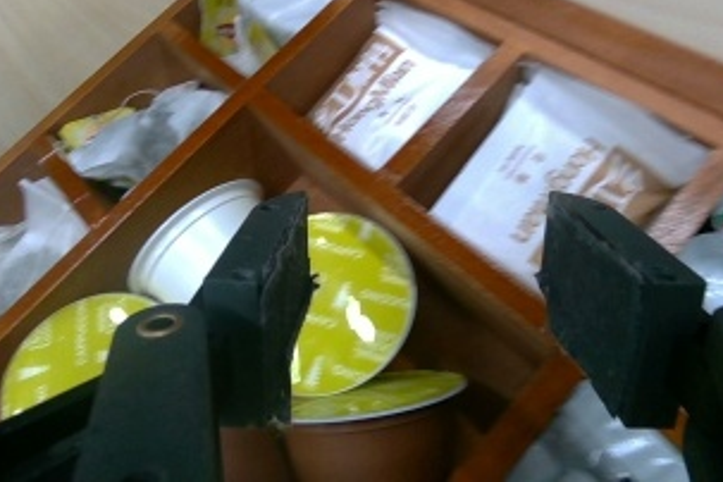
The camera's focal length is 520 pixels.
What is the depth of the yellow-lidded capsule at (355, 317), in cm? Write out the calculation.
Physical size ≈ 4.7 cm
Edge pixels: (347, 388), (367, 220)
Size in pixels = √((367 − 347)² + (388 − 220)²) = 169 px
Distance = focal length × physical size ÷ size in pixels = 520 × 4.7 ÷ 169 = 14.5 cm
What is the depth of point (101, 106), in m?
0.202
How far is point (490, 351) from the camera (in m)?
0.138
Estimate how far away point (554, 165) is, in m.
0.142
